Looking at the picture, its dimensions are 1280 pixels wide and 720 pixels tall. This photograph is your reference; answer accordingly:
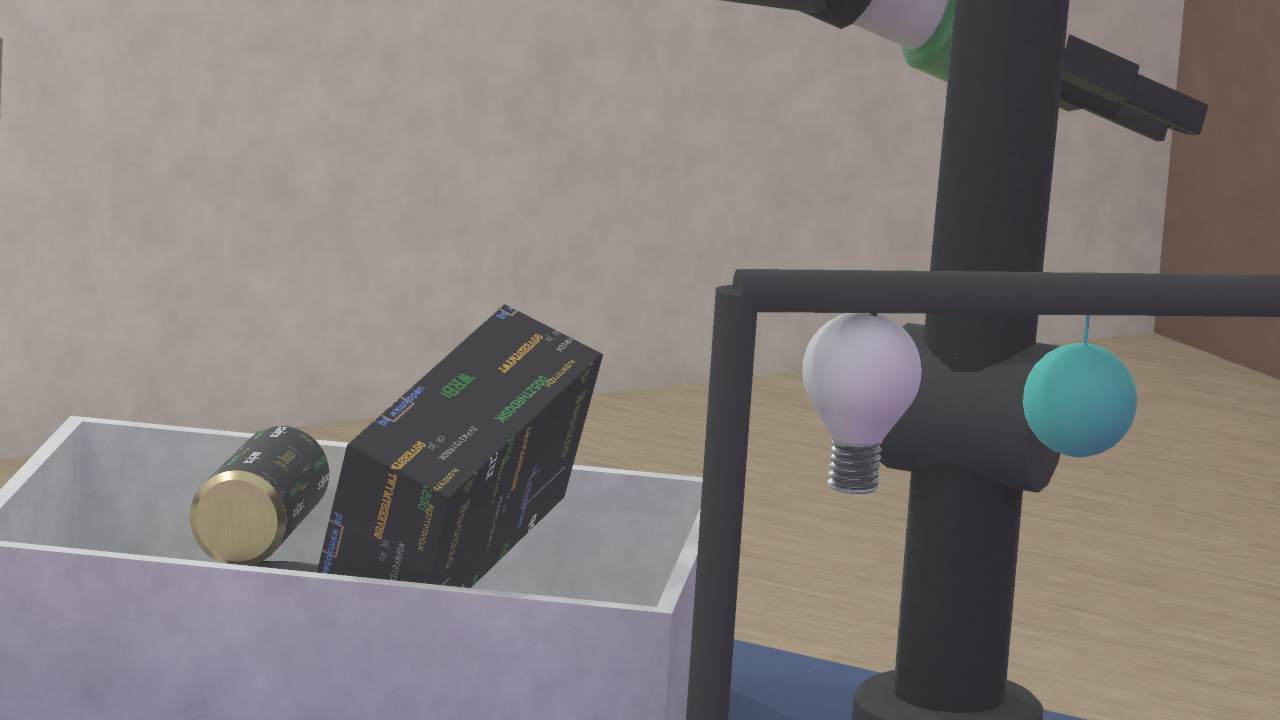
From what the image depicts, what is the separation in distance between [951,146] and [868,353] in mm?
249

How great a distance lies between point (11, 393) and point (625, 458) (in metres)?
0.800

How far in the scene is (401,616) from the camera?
2.603 meters

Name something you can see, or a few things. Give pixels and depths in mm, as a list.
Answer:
- bulb [860,391]: 2453 mm
- box [464,458]: 2613 mm

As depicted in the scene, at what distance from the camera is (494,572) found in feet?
9.369

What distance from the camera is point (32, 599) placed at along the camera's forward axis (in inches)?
103.46

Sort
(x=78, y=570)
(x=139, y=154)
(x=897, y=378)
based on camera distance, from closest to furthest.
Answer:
(x=897, y=378) < (x=78, y=570) < (x=139, y=154)

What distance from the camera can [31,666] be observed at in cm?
263.7

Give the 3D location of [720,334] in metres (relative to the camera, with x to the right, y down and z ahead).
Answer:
(0.039, -0.012, 2.450)

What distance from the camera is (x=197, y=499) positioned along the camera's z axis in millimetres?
2704

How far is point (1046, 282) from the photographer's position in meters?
2.479

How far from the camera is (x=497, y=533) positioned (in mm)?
2689

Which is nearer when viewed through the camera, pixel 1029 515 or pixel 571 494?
pixel 571 494

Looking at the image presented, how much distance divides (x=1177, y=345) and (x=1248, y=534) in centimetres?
96.2

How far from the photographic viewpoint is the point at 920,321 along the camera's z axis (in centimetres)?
709.4

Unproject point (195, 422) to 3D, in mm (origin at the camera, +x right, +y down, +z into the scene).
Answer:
(-571, 80, 6463)

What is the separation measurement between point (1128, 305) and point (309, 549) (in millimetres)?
589

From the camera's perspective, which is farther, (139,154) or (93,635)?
(139,154)
